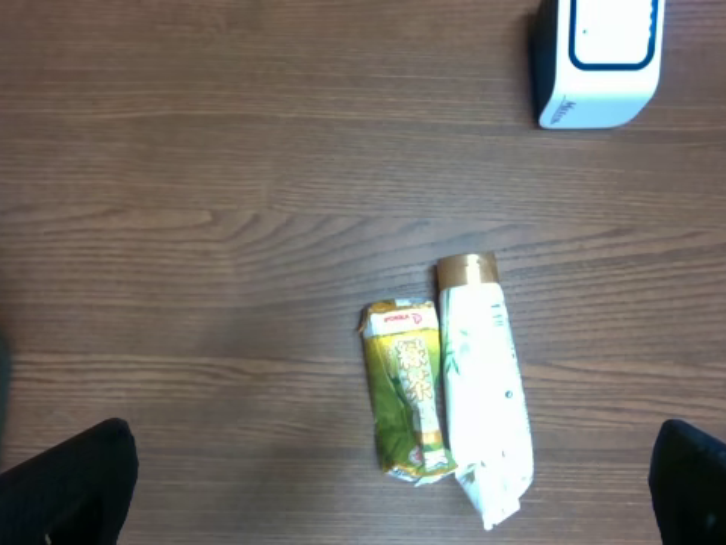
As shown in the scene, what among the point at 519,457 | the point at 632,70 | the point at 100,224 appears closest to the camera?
the point at 519,457

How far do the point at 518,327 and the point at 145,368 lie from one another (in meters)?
0.310

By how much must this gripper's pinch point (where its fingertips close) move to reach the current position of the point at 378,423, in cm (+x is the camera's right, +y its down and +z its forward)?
(0.9, 8.2, 28.3)

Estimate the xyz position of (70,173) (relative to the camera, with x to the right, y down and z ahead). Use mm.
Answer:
(-247, -84, 425)

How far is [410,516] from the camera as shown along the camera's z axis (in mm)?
391

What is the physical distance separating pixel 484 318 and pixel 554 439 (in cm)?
13.0

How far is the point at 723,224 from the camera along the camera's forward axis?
435mm

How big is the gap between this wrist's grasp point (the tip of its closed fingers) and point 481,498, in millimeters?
303

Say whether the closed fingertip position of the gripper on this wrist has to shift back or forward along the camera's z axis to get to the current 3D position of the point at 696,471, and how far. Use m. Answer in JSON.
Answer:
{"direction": "back", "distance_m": 0.022}

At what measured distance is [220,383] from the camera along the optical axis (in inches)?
15.85

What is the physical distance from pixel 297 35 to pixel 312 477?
384 mm

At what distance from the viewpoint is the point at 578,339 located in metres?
0.416

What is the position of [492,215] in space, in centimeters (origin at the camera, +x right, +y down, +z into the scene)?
(11.5, -5.0, 43.0)

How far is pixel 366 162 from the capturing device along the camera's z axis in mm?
434

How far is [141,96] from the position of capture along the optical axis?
1.433 feet

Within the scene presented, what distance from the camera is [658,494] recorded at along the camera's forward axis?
85mm

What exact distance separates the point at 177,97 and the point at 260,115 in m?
0.074

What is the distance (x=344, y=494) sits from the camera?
393 mm

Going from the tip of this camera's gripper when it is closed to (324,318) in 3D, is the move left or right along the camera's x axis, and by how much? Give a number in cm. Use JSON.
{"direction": "left", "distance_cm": 3.5}

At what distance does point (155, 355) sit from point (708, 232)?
498mm

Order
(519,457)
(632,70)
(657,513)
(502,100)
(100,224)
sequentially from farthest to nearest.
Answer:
1. (502,100)
2. (100,224)
3. (632,70)
4. (519,457)
5. (657,513)

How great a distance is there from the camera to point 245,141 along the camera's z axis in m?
0.433

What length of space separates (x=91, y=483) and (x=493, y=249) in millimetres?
382

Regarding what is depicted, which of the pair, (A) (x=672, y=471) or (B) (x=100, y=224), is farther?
(B) (x=100, y=224)

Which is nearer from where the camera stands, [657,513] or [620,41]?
[657,513]

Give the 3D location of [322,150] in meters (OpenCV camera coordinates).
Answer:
(-0.035, -0.107, 0.434)
